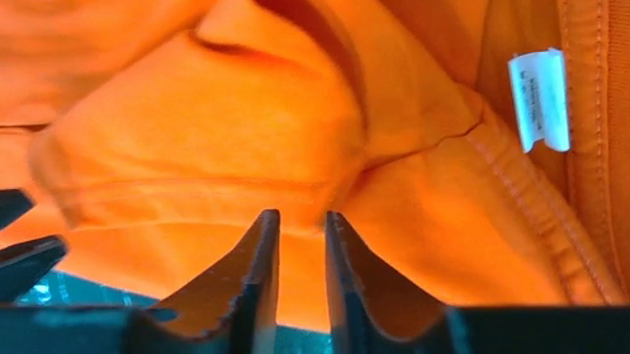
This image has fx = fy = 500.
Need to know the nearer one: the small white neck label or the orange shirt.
the small white neck label

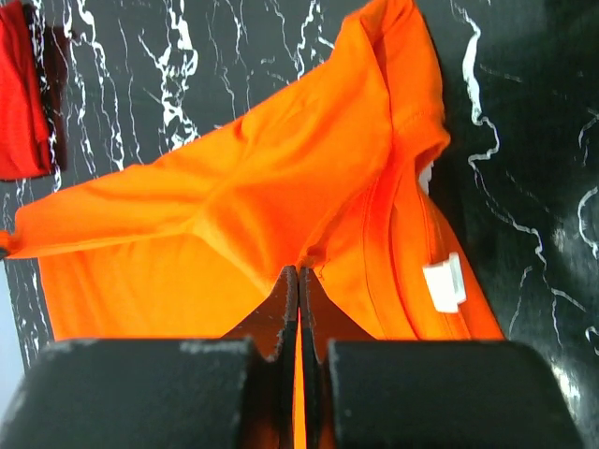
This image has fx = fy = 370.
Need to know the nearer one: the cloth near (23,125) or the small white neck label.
the small white neck label

